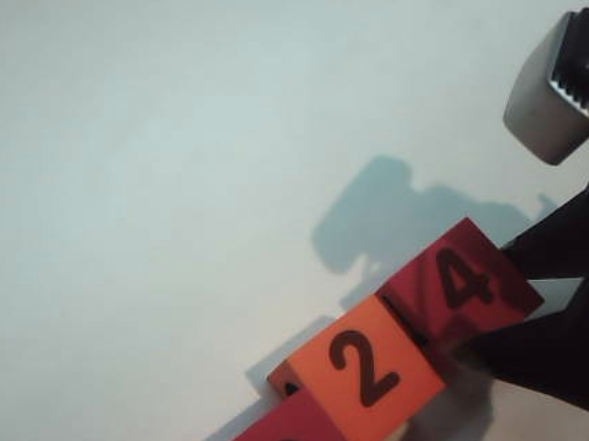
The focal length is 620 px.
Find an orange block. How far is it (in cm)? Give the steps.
Location: (362, 367)
Edges: (320, 334), (397, 427)
Size in the image = sqrt((397 - 320)^2 + (427 - 334)^2) = 121 px
Actual size ≈ 4.9 cm
Depth = focal length * actual size / size in the image = 620 * 4.9 / 121 = 25.1 cm
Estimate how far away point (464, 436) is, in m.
0.311
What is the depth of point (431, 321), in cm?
27.9
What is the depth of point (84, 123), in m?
0.351
